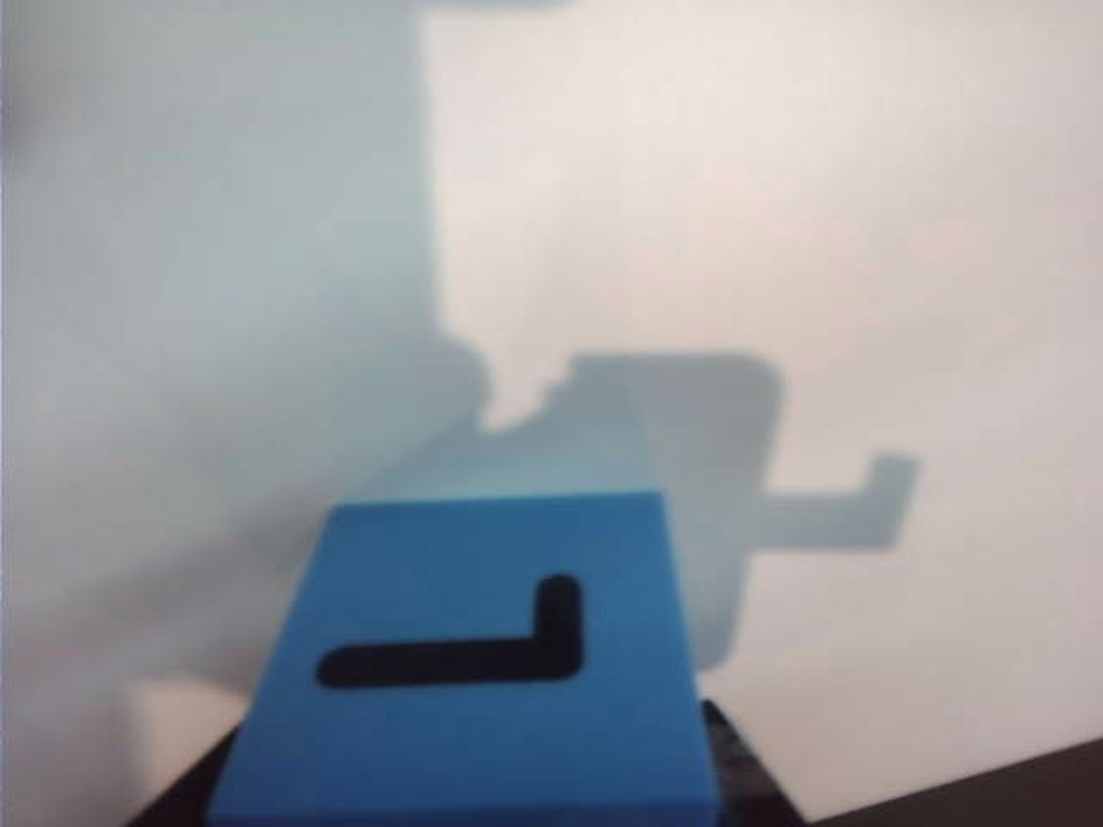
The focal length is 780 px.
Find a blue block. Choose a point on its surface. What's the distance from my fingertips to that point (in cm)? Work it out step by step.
Where the fingertips would meet: at (489, 729), depth ≈ 9.5 cm
Blue block: at (573, 727), depth ≈ 8.3 cm
Forward = object depth − fingertip depth = 8.3 − 9.5 = -1.2 cm
Right of the fingertips ≈ 1.0 cm
Down from the fingertips ≈ -0.5 cm
Straight-line distance = √(forward² + right² + down²) = √((-1.2)² + 1.0² + (-0.5)²) = 1.6 cm
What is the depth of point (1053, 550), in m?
0.128
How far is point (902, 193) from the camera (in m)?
0.098
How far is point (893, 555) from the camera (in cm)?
12.8
